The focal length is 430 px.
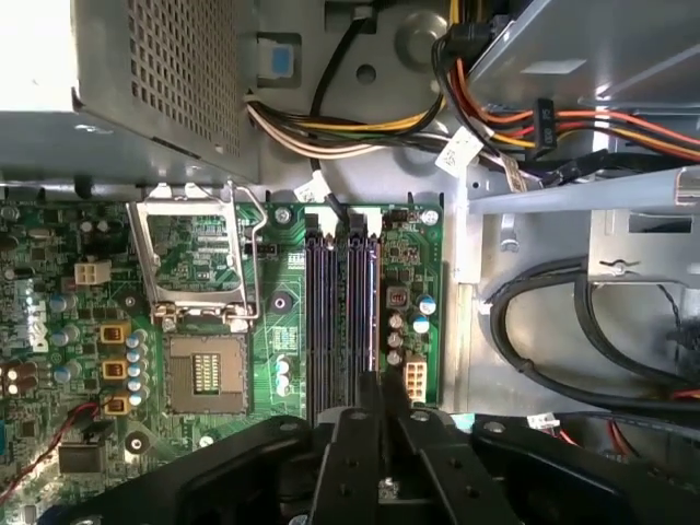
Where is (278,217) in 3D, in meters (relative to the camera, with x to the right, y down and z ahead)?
(-0.035, -0.025, 0.211)

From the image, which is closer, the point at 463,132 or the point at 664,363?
the point at 463,132

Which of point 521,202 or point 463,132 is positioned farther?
point 463,132

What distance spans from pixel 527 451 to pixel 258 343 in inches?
5.89

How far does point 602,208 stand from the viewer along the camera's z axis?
106 mm

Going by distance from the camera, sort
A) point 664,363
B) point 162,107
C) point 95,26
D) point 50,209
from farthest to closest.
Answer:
1. point 664,363
2. point 50,209
3. point 162,107
4. point 95,26

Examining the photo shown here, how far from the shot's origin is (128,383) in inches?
8.34

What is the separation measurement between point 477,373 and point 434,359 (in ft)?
0.110

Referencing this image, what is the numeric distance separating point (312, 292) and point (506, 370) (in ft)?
0.388

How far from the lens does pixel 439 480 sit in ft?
0.267

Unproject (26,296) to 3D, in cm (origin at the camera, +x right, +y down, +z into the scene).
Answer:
(-16.2, 1.5, 21.4)

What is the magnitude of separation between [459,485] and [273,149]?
180 mm

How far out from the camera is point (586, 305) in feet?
0.683

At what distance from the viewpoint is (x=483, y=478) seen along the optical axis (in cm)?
8.2

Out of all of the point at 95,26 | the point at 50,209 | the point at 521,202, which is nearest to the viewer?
the point at 95,26

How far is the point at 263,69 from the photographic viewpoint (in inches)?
8.40

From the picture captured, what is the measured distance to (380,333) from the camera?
21.3 centimetres

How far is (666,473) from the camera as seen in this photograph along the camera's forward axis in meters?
0.241

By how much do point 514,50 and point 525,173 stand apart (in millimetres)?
69

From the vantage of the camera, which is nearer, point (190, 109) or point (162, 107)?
point (162, 107)

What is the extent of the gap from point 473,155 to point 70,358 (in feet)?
0.720

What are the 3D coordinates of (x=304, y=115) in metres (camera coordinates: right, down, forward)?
(-0.022, -0.072, 0.203)

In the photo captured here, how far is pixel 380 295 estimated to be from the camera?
210mm
